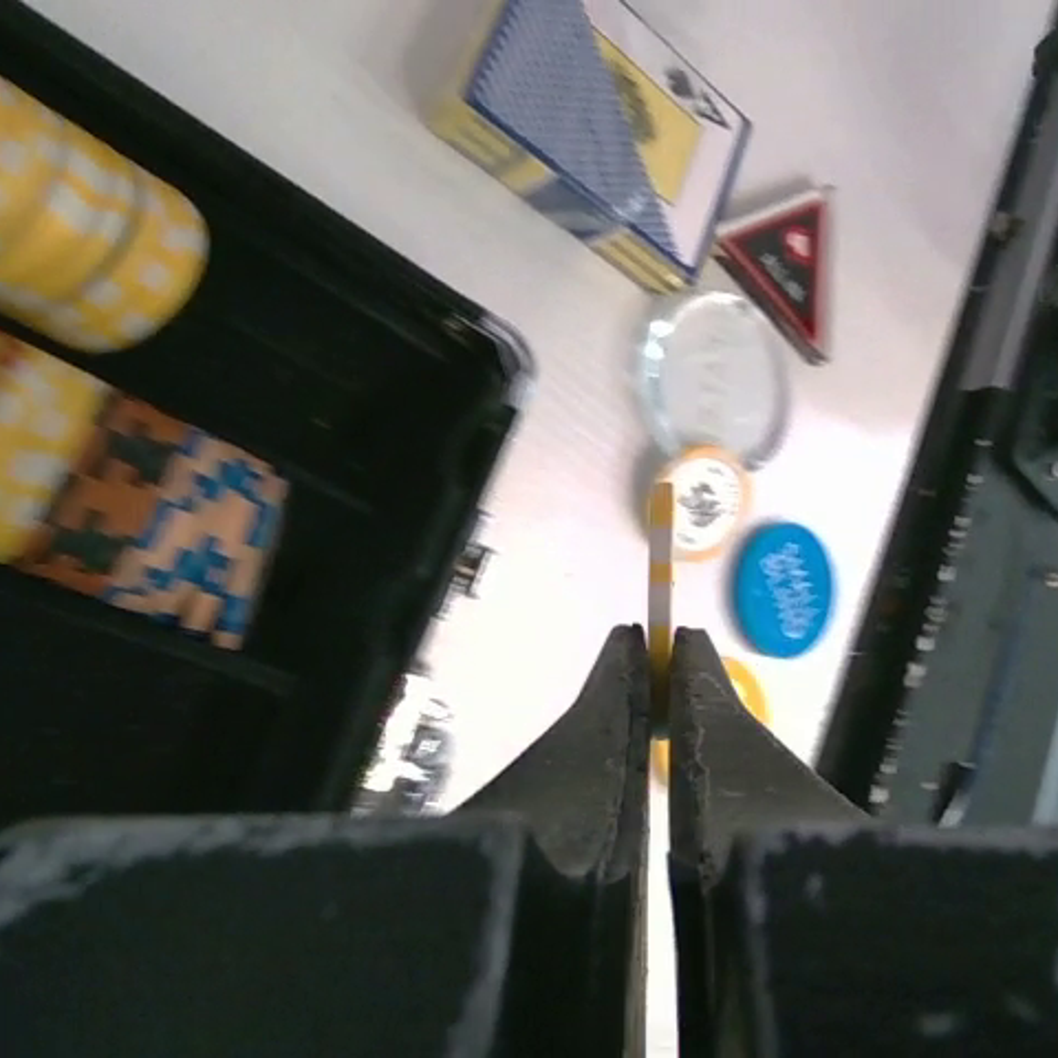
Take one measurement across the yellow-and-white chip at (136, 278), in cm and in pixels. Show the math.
True size ≈ 3.6 cm
Edge pixels: (91, 352), (185, 198)
Size in pixels = √((185 - 91)² + (352 - 198)²) = 180 px
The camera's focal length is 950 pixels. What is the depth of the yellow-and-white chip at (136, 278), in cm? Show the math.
Distance from the camera = focal length × true size / size in pixels = 950 × 3.6 / 180 = 19.0 cm
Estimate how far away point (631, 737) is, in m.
0.097
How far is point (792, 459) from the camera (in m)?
0.359
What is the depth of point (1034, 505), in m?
0.461
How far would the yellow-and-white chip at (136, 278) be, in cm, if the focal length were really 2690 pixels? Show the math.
Distance from the camera = focal length × true size / size in pixels = 2690 × 3.6 / 180 = 53.8 cm
